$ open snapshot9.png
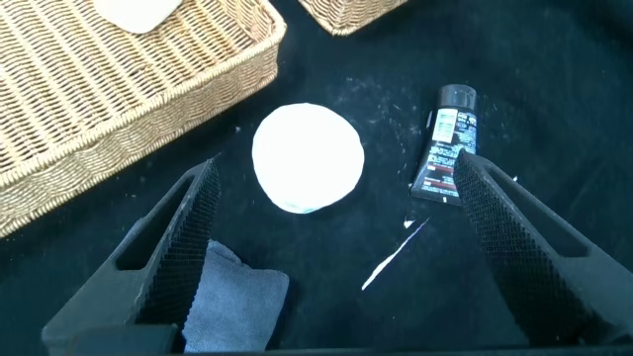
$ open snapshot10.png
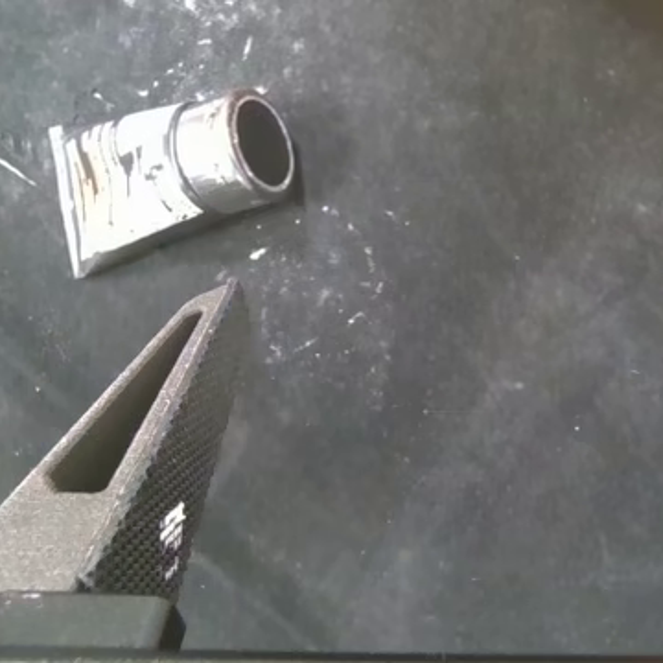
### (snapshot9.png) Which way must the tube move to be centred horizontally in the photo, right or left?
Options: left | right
left

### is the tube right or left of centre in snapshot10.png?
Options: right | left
left

